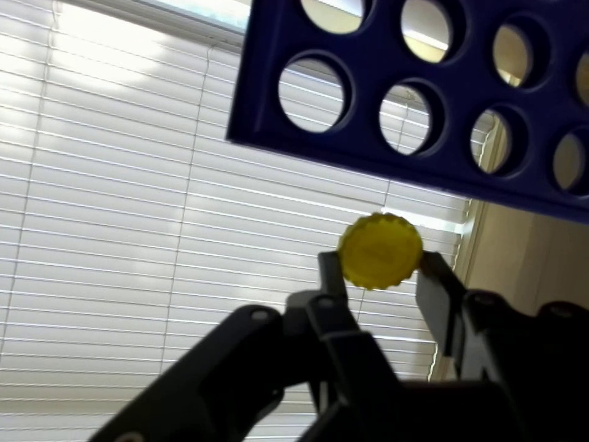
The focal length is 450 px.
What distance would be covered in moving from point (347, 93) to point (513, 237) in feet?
2.60

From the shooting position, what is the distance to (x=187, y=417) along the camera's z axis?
0.09m

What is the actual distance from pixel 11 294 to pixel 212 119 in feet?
1.18

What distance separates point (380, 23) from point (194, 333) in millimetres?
620

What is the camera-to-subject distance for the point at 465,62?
155 mm

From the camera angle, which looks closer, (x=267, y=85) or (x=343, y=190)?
(x=267, y=85)

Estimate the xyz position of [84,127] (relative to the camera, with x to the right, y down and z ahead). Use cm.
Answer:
(-28.0, -12.5, 60.7)

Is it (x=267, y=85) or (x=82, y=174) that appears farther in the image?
(x=82, y=174)

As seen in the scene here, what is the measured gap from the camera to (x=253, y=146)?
147mm

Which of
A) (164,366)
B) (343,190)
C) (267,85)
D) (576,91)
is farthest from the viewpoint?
(343,190)

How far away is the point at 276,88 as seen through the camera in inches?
5.70

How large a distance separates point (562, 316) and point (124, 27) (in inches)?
25.16

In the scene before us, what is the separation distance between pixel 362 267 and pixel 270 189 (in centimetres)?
54.9

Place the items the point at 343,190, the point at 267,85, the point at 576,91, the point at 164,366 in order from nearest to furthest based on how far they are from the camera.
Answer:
1. the point at 267,85
2. the point at 576,91
3. the point at 164,366
4. the point at 343,190

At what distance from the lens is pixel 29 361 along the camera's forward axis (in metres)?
0.62

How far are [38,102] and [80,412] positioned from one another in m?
0.43

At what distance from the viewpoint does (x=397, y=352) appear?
0.82 metres

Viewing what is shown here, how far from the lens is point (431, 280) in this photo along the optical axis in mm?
150

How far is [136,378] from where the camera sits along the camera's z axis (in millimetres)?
671

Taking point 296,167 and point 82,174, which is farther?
point 296,167

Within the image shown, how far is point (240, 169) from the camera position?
2.237 ft

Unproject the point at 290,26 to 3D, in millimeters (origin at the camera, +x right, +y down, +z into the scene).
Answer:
(-1, -61, 142)

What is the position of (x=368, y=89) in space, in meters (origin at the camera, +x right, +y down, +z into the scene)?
(0.025, -0.044, 0.150)
